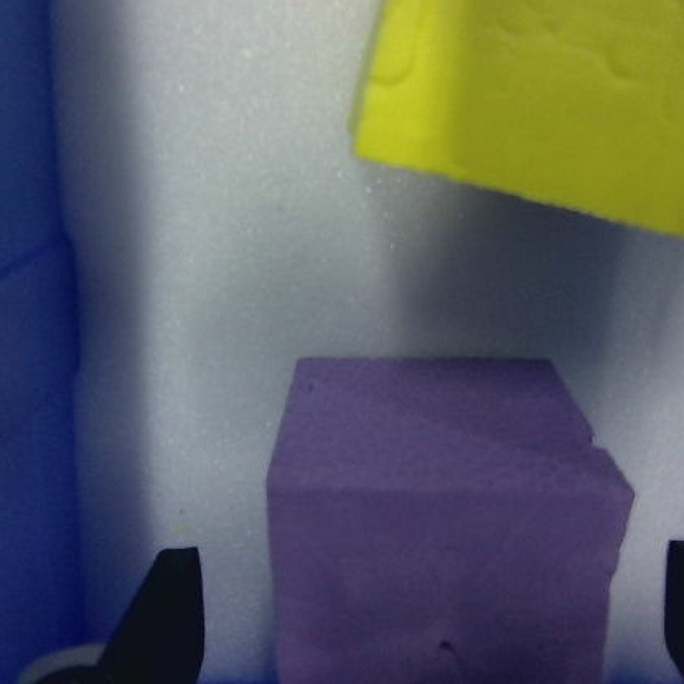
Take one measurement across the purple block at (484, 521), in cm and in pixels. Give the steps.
Physical size ≈ 6.2 cm
Edges: (269, 521), (627, 521)
Size in pixels = 627 − 269 = 358 px
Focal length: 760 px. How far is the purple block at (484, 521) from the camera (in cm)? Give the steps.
Distance = focal length × physical size / size in pixels = 760 × 6.2 / 358 = 13.2 cm
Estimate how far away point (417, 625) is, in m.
0.136
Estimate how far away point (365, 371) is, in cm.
17.8
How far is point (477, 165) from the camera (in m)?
0.117
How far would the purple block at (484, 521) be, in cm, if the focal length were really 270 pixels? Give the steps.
Distance = focal length × physical size / size in pixels = 270 × 6.2 / 358 = 4.7 cm
